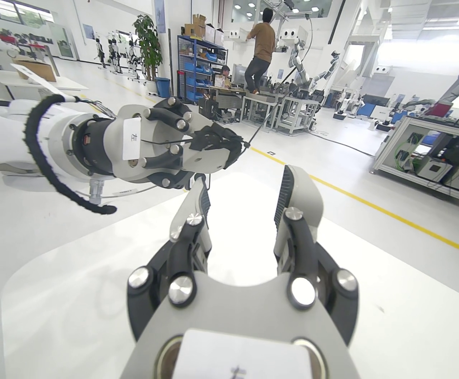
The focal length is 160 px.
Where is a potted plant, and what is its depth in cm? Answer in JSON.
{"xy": [145, 29], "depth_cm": 404.8}
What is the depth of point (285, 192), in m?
0.10
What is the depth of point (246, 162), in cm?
231.3
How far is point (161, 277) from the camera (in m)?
0.07
